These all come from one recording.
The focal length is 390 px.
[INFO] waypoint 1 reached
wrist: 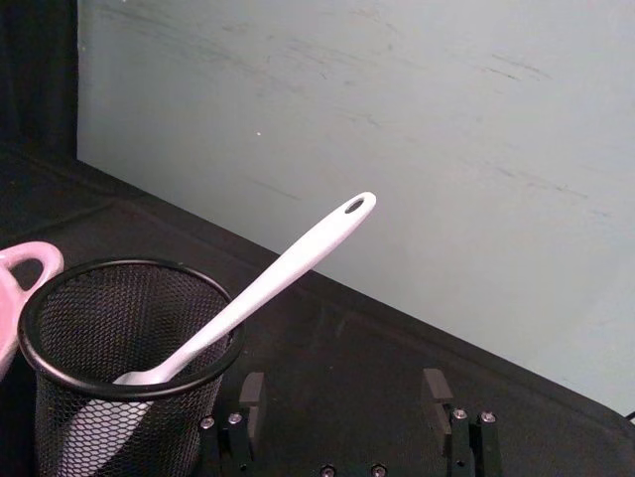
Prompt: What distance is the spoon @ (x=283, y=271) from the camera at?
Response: I'd say 0.185 metres.

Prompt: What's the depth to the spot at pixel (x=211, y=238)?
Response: Approximately 0.430 metres.

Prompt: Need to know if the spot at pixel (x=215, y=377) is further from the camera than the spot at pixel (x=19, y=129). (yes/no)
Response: no

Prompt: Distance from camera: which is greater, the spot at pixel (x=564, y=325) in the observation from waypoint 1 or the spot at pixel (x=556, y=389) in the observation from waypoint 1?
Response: The spot at pixel (x=564, y=325) in the observation from waypoint 1, it's more distant.

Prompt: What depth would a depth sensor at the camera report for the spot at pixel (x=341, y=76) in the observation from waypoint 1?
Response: The depth is 0.658 metres.

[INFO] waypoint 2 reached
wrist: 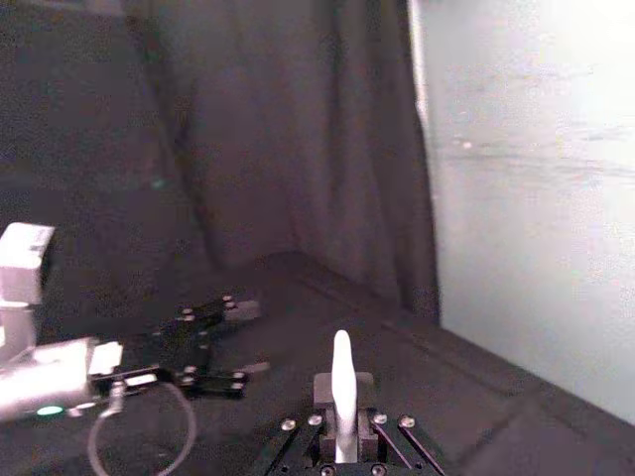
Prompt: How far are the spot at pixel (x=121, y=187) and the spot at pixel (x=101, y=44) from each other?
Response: About 0.238 metres apart.

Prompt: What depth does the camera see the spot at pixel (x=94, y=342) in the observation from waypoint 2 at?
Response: Approximately 0.357 metres.

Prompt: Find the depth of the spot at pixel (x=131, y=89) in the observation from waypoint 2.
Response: 0.675 metres or so.

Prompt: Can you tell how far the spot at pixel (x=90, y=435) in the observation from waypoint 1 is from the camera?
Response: The spot at pixel (x=90, y=435) in the observation from waypoint 1 sits about 0.150 metres away.

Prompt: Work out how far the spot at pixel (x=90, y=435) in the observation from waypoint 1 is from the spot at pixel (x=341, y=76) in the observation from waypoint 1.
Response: Somewhere around 0.630 metres.

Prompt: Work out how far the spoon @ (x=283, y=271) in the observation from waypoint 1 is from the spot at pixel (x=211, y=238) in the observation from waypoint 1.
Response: Approximately 0.265 metres.

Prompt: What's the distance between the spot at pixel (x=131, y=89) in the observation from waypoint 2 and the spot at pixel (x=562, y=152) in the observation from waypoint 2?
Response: They're about 0.723 metres apart.

